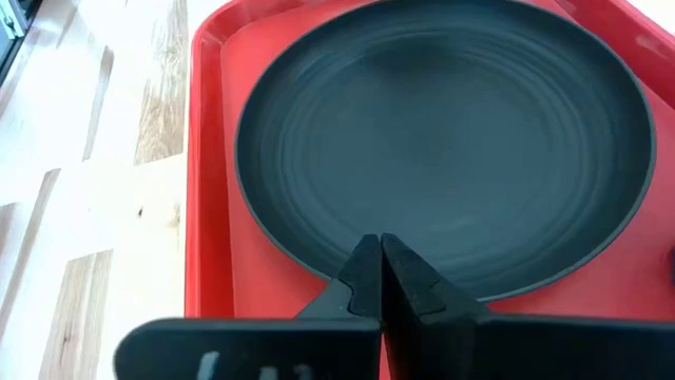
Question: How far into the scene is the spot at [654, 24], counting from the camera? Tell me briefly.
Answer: The z-distance from the camera to the spot at [654, 24] is 244 mm.

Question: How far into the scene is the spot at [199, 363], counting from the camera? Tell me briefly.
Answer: The z-distance from the camera to the spot at [199, 363] is 37 mm.

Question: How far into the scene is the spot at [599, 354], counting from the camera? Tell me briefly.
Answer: The z-distance from the camera to the spot at [599, 354] is 35 mm.

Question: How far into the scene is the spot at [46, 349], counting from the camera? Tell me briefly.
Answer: The z-distance from the camera to the spot at [46, 349] is 217 mm.

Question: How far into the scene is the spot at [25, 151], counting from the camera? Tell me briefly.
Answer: The z-distance from the camera to the spot at [25, 151] is 326 mm.

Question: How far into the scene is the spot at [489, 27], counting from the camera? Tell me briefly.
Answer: The z-distance from the camera to the spot at [489, 27] is 273 mm.

